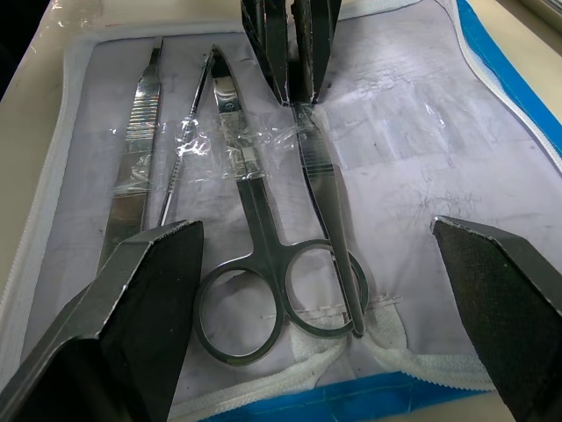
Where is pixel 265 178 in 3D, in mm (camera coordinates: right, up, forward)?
(-6, 10, 117)

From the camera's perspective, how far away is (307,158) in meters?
0.121

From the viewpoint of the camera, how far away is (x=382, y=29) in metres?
0.159

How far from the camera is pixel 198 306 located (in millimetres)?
92

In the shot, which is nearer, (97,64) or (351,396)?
(351,396)

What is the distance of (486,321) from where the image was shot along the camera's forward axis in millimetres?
79

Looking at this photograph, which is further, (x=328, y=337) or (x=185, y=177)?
(x=185, y=177)

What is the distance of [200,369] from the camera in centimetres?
8.5

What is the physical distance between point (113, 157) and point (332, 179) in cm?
7.9

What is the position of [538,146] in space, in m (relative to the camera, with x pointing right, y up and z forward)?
(0.089, 0.021, 0.119)

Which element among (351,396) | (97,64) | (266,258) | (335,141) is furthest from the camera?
(97,64)

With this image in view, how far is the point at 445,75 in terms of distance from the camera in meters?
0.142

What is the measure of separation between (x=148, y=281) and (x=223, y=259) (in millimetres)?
36

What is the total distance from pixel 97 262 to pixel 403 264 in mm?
90

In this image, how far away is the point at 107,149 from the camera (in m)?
0.126

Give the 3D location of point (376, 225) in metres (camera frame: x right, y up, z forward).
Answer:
(0.029, -0.005, 0.106)

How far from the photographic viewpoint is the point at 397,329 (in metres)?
0.089

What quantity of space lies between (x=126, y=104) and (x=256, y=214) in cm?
7.8

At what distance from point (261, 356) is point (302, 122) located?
8.3 cm

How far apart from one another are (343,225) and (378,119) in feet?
0.161

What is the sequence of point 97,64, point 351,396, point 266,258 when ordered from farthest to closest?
point 97,64
point 266,258
point 351,396

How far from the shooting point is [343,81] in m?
0.143

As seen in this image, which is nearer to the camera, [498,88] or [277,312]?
[277,312]
